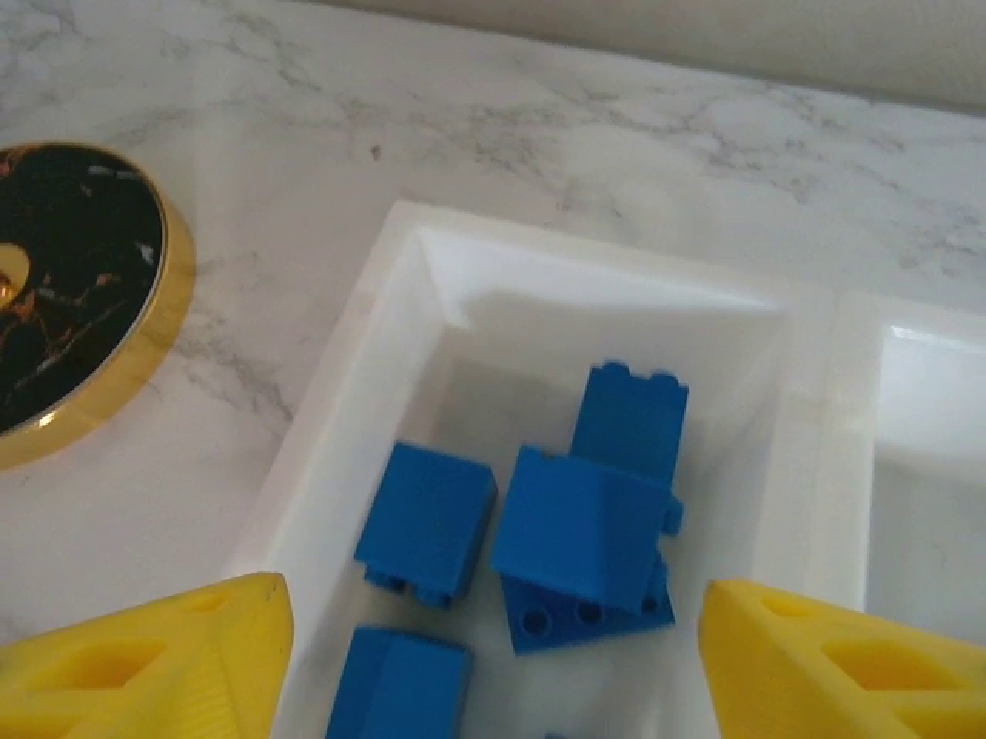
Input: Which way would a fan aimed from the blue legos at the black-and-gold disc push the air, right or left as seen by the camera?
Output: Left
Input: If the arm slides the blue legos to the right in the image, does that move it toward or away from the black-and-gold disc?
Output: Away from
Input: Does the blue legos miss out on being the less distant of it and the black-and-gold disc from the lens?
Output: No
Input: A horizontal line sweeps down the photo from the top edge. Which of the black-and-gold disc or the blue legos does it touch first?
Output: The black-and-gold disc
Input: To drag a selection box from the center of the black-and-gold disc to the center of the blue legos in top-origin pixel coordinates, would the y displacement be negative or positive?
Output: Positive
